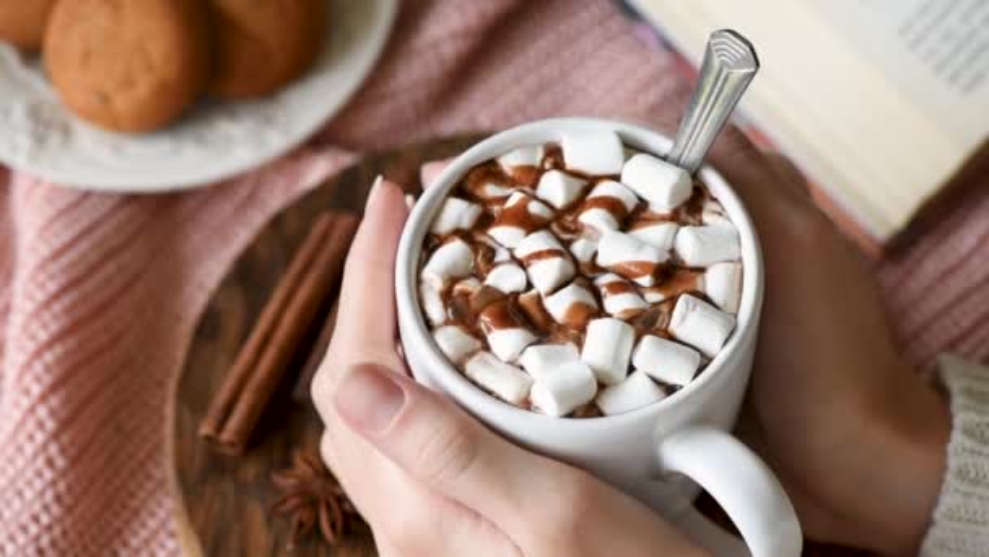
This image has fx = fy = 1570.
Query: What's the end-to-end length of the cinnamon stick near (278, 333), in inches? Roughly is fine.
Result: 3 inches
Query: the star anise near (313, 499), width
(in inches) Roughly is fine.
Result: 1 inch
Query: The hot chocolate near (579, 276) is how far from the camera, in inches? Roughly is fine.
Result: 15 inches
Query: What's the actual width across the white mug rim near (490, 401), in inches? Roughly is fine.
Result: 4 inches
